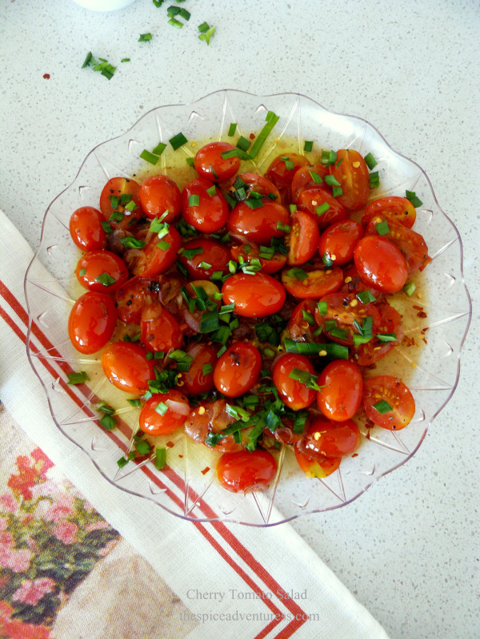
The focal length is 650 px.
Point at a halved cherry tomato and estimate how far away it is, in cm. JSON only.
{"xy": [345, 317], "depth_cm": 32.0}
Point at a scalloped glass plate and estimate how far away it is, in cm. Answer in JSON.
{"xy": [191, 458], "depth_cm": 34.1}
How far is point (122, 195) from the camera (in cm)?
34.0
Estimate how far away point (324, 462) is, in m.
0.33
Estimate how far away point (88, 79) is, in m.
0.38
